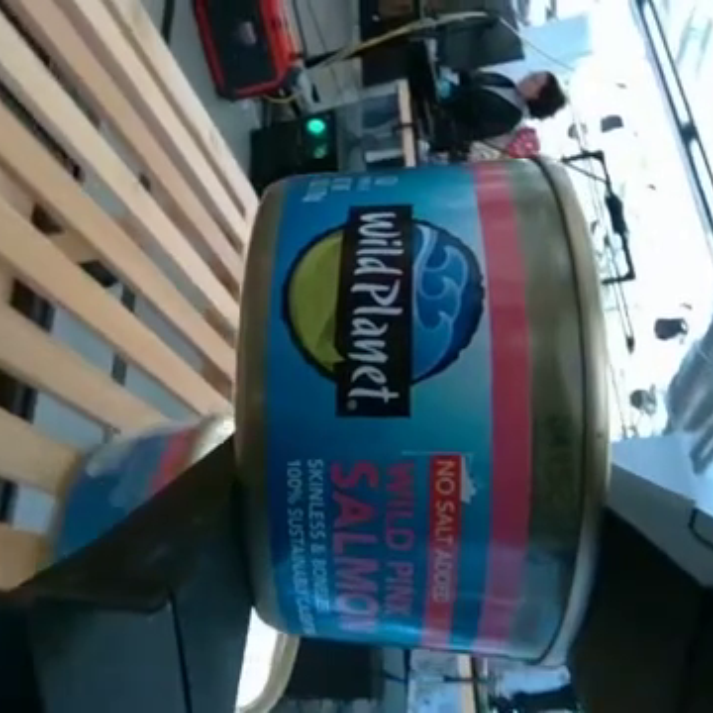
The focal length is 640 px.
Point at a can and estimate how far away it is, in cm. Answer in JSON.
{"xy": [428, 407], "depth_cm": 7.8}
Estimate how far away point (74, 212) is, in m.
0.209
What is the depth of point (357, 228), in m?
0.086
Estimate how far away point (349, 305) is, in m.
0.081
